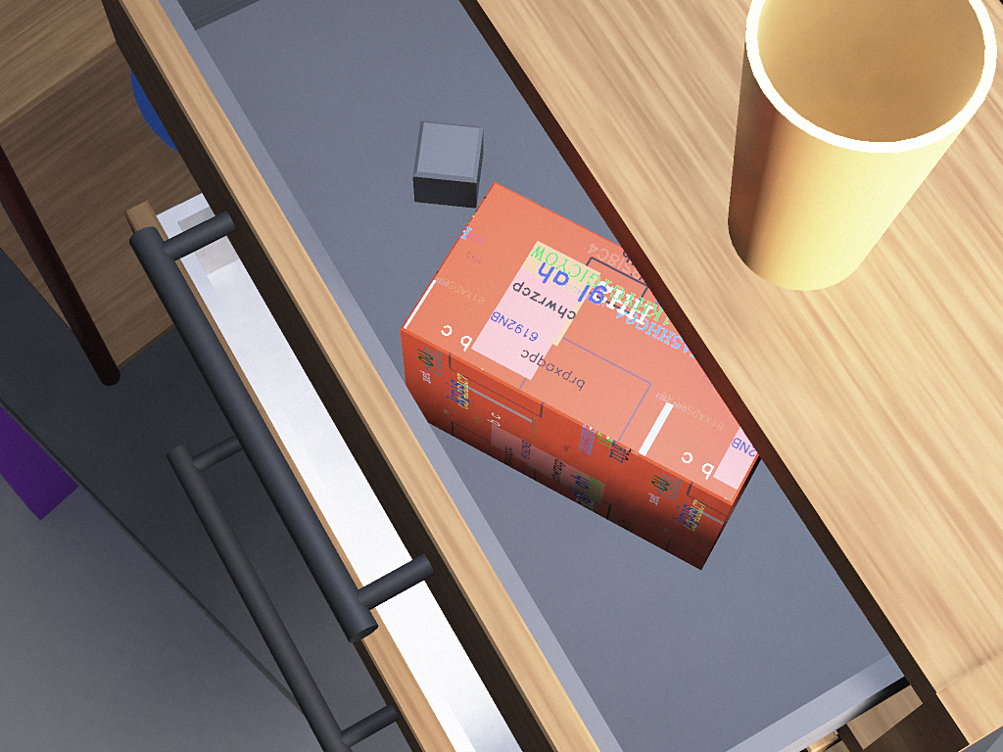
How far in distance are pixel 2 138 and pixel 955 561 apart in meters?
0.821

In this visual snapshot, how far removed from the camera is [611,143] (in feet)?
1.871

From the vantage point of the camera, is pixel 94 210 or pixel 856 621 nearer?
pixel 856 621

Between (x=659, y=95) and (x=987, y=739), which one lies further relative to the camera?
(x=987, y=739)

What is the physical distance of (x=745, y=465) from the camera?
551 millimetres

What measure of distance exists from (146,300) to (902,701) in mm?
651

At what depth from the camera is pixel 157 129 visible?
3.749ft

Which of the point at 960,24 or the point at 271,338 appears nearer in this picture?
the point at 960,24

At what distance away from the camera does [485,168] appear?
2.227 feet

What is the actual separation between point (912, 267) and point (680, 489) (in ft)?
0.335

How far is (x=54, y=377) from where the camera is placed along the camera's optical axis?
1107 millimetres

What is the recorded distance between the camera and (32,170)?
45.40 inches

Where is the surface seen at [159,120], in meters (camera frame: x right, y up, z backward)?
(-0.225, 0.168, -1.148)

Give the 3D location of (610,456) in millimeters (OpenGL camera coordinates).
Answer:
(35, -26, -567)

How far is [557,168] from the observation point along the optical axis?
0.679 m

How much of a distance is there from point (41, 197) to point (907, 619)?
78.3cm

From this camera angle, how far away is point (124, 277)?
1126mm
